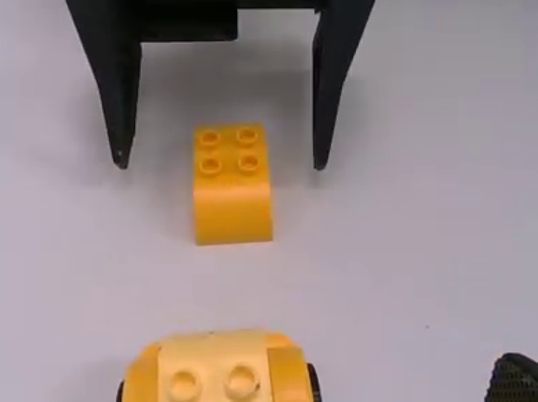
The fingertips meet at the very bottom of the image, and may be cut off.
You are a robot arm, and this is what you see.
How far must you still advance to be level with the yellow studded block at (232, 172)? Report lengths in meters. Leave out the unit. Answer: 0.130
Hey, is the hand aimed at the yellow studded block at (232, 172) to within about 0.036 metres? Answer: Yes.
